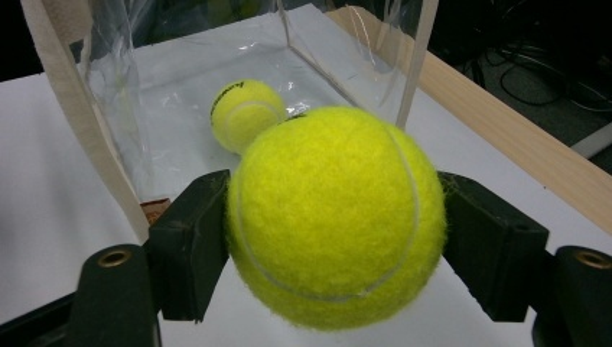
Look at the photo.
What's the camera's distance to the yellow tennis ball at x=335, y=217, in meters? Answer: 0.059
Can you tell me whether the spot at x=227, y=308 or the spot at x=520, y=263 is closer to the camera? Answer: spot at x=520, y=263
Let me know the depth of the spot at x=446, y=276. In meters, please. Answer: 0.232
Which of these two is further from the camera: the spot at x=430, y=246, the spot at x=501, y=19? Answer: spot at x=501, y=19
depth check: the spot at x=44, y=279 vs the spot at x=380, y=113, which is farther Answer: spot at x=380, y=113
